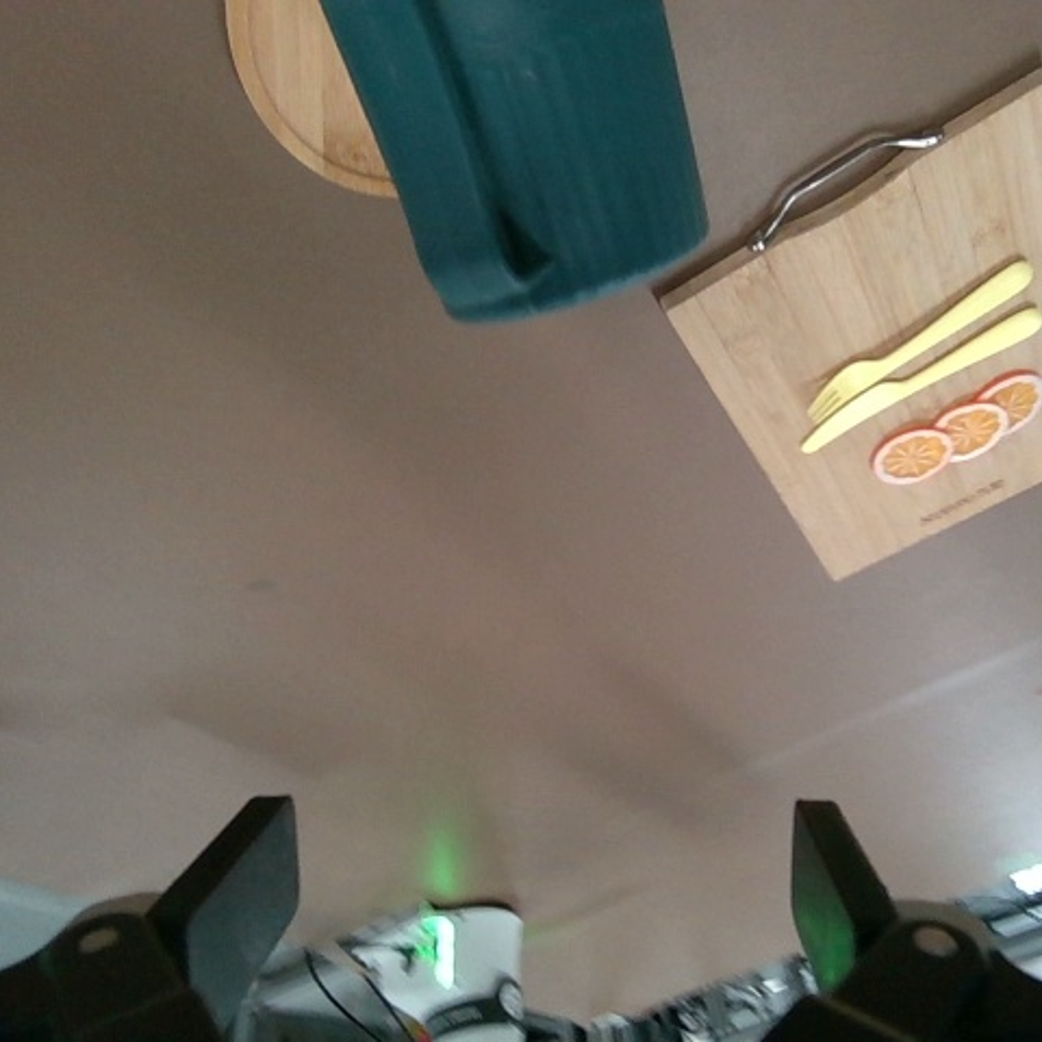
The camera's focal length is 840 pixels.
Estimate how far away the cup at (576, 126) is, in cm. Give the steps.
True size ≈ 6.9 cm
Edge pixels: (388, 166), (685, 104)
Apparent size = √((685 - 388)² + (166 - 104)²) = 303 px
Distance from the camera = focal length × true size / apparent size = 840 × 6.9 / 303 = 19.1 cm
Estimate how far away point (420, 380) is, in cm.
52.3
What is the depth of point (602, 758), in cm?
89.9
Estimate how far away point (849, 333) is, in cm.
53.5
